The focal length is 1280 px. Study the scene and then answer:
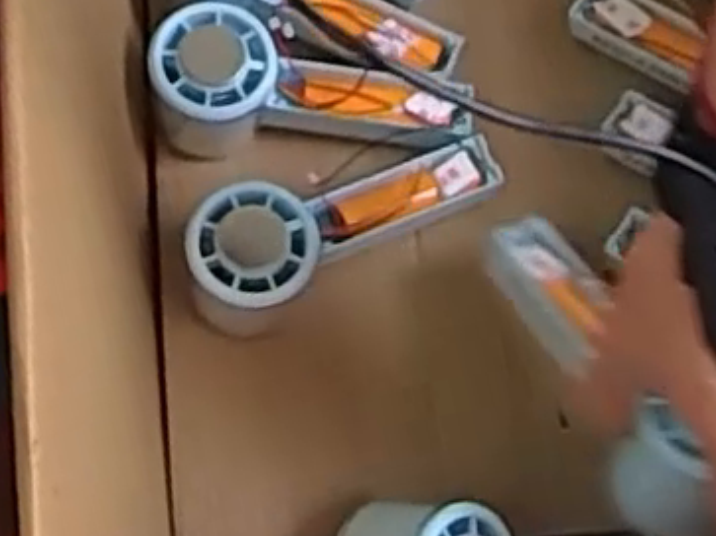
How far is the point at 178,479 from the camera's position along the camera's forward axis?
58.4 cm

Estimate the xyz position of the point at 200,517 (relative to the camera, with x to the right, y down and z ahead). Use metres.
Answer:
(-0.071, 0.113, 0.580)

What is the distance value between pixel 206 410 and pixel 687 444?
0.736 ft

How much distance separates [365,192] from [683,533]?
0.662ft

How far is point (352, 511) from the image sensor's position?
0.59 m

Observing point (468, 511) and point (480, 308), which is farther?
point (480, 308)

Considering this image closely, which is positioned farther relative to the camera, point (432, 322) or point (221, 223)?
point (432, 322)

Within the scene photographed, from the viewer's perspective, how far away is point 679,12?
1.988 feet

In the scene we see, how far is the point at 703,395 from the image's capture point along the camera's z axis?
1.422 ft

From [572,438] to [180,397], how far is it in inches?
7.23

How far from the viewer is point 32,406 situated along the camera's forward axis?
0.38m

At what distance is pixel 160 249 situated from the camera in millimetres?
620

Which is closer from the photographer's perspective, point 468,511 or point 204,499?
point 468,511

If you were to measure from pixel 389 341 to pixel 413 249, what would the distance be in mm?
47

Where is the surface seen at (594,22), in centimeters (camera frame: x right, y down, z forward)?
(11.6, -12.0, 62.5)

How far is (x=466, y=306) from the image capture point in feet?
2.04

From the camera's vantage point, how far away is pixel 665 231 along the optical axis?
1.416 ft

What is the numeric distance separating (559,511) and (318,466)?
112 mm

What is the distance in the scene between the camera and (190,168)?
621mm

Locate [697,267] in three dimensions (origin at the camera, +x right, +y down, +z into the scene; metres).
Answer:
(0.103, 0.000, 0.392)

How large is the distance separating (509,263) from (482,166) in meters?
0.05
